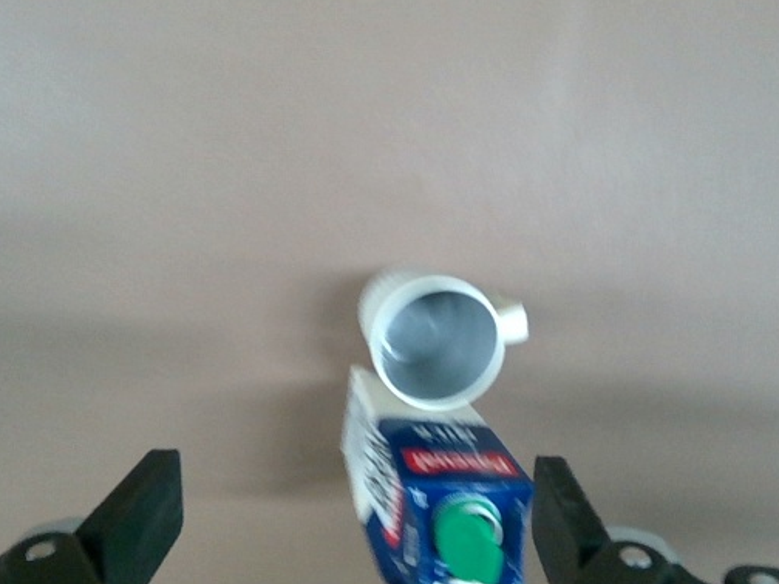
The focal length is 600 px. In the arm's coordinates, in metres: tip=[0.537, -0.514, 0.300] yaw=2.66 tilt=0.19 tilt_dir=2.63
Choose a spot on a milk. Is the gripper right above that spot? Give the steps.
Milk: at (436, 510)
Going straight down, the gripper lands at: (310, 309)
Gap right in the picture: about 0.048 m
Gap up in the picture: about -0.065 m
Picture right, in the arm's axes = (cos(yaw), sin(yaw)) = (cos(2.66), sin(2.66)) = (-0.886, 0.463)
Picture up, in the arm's axes = (-sin(yaw), cos(yaw)) = (-0.463, -0.886)
Move = gap right * picture right + gap up * picture up = 0.048 * (-0.886, 0.463) + (-0.065) * (-0.463, -0.886) = (-0.012, 0.080) m
New position = tip + move = (0.537, -0.514) + (-0.012, 0.080) = (0.525, -0.434) m
Distance to move = sqrt((-0.012)^2 + 0.080^2) = 0.081 m
Lined up (within 0.02 m)? 0.081 >= 0.02, so no
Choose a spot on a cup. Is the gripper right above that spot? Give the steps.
Cup: at (432, 337)
Going straight down, the gripper lands at: (310, 309)
Gap right in the picture: about 0.094 m
Gap up in the picture: about -0.026 m
Picture right, in the arm's axes = (cos(yaw), sin(yaw)) = (cos(2.66), sin(2.66)) = (-0.886, 0.463)
Picture up, in the arm's axes = (-sin(yaw), cos(yaw)) = (-0.463, -0.886)
Move = gap right * picture right + gap up * picture up = 0.094 * (-0.886, 0.463) + (-0.026) * (-0.463, -0.886) = (-0.071, 0.067) m
New position = tip + move = (0.537, -0.514) + (-0.071, 0.067) = (0.466, -0.447) m
Distance to move = sqrt((-0.071)^2 + 0.067^2) = 0.098 m
Lined up (within 0.02 m)? 0.098 >= 0.02, so no
